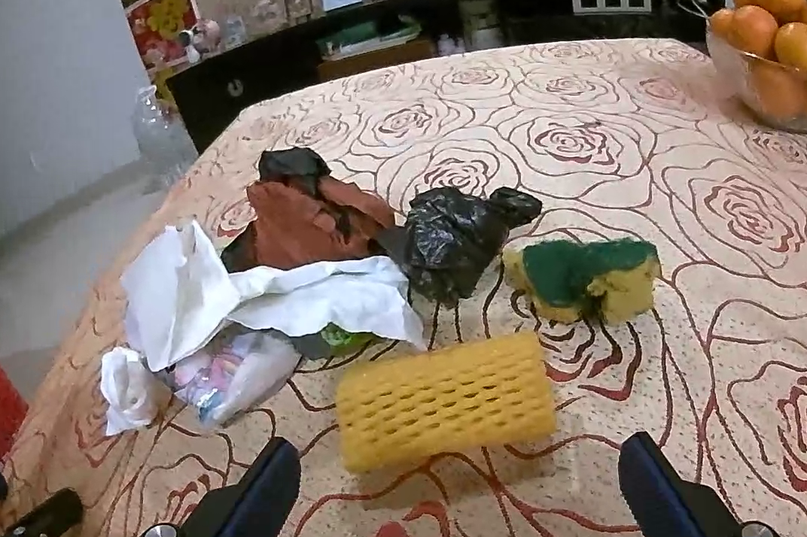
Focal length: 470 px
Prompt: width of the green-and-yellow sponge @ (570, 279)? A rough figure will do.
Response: 3 cm

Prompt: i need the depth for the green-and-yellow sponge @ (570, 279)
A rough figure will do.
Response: 18 cm

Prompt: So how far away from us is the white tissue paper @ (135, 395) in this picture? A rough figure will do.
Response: 17 cm

